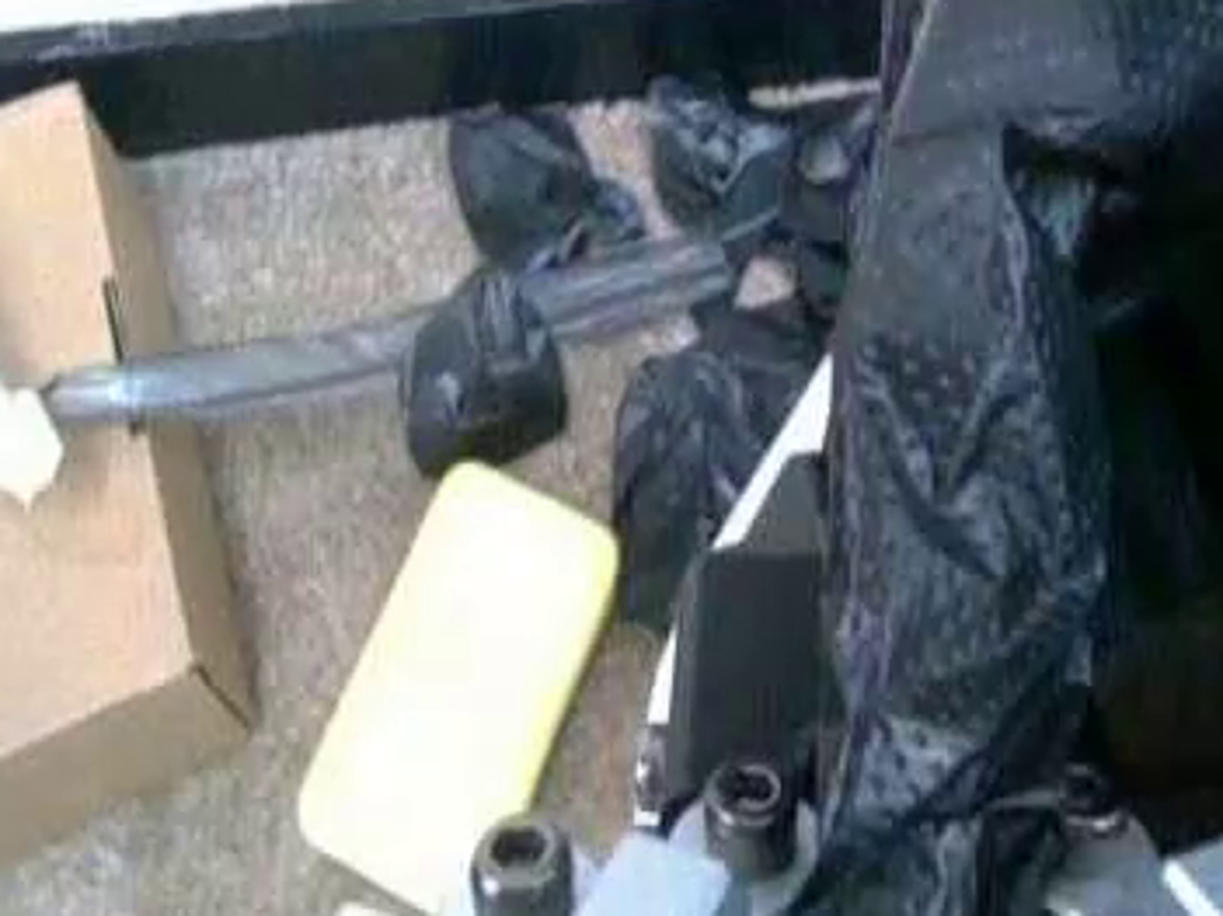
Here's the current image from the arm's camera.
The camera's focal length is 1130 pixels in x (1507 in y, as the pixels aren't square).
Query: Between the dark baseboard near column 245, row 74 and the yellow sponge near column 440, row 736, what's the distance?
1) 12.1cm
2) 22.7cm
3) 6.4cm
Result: 2)
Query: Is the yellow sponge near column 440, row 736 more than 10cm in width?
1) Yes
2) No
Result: 2)
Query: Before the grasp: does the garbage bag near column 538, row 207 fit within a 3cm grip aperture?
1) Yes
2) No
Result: 2)
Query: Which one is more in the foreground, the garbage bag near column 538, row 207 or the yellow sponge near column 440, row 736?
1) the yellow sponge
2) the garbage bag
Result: 1)
